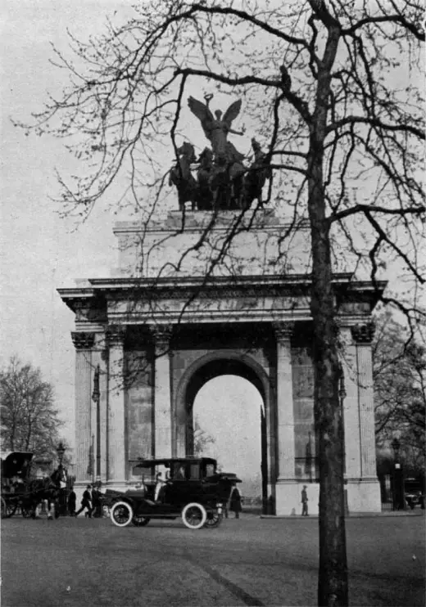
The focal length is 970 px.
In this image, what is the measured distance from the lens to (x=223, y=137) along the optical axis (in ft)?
136

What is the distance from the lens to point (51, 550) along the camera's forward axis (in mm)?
19578

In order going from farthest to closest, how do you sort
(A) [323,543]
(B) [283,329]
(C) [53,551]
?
(B) [283,329], (C) [53,551], (A) [323,543]

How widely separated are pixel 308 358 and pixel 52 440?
1299 inches

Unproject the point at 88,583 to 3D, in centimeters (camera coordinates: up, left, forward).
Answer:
(-432, 192, 1488)

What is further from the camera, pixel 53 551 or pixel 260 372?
pixel 260 372

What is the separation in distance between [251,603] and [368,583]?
252 centimetres

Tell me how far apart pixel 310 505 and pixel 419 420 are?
765cm

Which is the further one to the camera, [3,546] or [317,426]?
[3,546]

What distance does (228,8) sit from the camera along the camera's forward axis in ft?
40.5

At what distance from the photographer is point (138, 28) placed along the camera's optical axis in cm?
1277

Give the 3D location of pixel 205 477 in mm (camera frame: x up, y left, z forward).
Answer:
(-5502, 246, 30516)

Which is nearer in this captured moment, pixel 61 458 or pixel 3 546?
pixel 3 546

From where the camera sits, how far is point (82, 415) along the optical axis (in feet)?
142

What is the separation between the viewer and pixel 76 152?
42.2 feet

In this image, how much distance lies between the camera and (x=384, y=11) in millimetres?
12477

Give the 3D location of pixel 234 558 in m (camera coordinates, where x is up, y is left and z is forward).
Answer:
(-4.89, -0.42, 18.50)

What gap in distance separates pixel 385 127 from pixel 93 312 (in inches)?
1293

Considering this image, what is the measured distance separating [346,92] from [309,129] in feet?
2.88

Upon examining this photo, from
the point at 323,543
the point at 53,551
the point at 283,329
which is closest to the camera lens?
the point at 323,543

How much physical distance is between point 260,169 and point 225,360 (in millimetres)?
31836

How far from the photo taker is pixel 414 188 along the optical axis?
1259 cm

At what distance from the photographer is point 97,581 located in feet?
49.5
